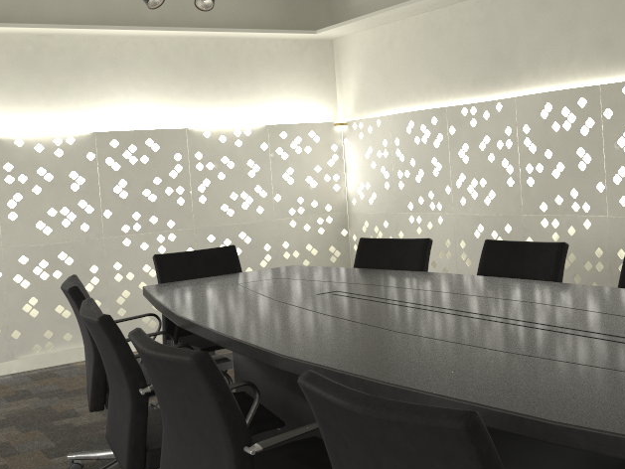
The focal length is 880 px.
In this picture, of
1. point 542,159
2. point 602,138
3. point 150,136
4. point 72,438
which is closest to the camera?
point 72,438

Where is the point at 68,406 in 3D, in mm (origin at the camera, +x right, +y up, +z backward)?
(-1213, -855, -4471)

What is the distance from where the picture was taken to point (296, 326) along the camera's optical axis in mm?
2554

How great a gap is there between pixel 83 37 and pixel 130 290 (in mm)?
1607

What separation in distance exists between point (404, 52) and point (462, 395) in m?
4.29

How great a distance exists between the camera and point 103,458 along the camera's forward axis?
3.41 m

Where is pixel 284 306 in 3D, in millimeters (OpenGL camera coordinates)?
(-91, -237, -2930)

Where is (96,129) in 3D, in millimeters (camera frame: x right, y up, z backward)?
(-1354, 660, -5566)

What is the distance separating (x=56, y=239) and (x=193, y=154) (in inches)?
40.6

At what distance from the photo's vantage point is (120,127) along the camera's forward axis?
564 centimetres

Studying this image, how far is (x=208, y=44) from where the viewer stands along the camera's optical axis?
19.4ft

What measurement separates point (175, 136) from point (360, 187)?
4.42 ft

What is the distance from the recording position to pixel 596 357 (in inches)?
75.1

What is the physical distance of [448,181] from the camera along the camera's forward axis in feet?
17.5

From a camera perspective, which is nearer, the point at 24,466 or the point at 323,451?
the point at 323,451

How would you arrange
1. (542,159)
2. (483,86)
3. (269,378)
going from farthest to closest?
(483,86)
(542,159)
(269,378)

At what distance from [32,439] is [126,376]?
1.78 metres

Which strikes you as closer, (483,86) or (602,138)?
(602,138)

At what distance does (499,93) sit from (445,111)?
42 centimetres

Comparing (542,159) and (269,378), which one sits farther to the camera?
(542,159)

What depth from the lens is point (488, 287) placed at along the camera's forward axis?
2997mm

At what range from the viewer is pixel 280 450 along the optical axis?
232 cm

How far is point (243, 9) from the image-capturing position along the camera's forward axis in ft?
19.8
